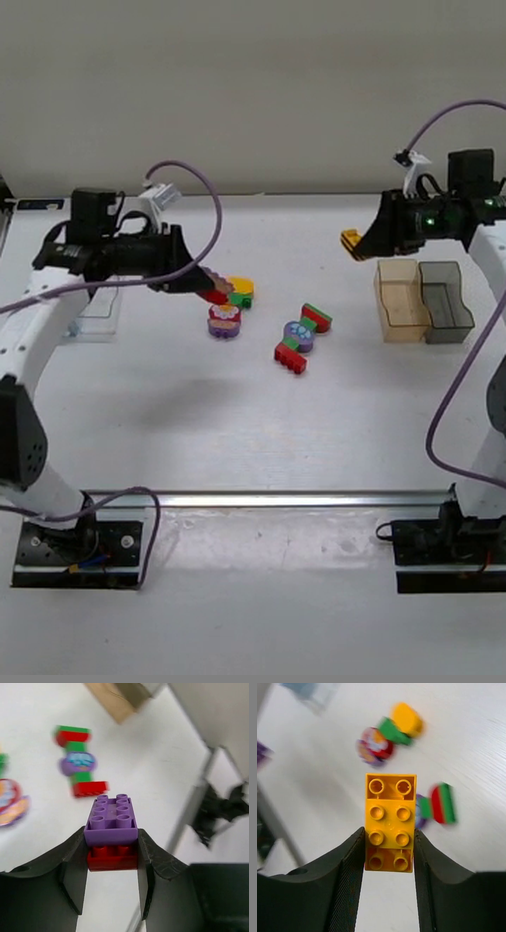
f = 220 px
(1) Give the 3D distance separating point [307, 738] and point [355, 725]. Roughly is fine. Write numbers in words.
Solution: seventeen centimetres
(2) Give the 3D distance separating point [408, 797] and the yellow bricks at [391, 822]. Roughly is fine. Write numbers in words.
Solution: two centimetres
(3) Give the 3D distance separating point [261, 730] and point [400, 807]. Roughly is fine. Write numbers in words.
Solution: seventy-seven centimetres
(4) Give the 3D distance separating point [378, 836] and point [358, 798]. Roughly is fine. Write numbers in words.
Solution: thirty-four centimetres
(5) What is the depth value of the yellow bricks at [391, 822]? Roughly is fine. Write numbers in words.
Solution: thirteen centimetres
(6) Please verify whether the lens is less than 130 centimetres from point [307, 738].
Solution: yes
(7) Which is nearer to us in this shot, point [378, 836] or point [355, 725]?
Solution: point [378, 836]
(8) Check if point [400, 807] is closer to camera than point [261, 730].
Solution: yes
